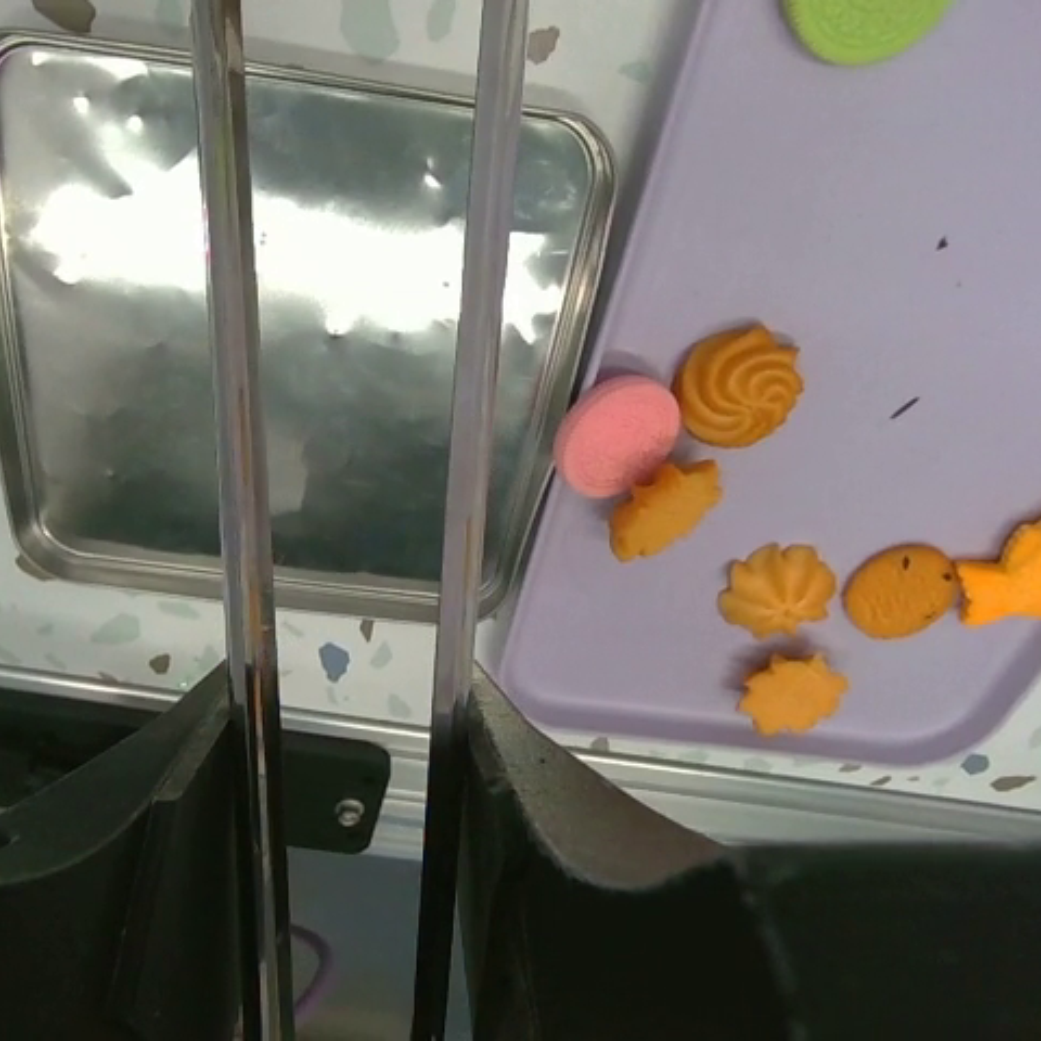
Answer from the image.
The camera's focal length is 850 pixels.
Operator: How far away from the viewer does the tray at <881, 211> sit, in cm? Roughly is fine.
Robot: 25 cm.
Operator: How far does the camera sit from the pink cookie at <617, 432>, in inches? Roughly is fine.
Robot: 11 in.
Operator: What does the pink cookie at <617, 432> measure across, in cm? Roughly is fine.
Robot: 4 cm.
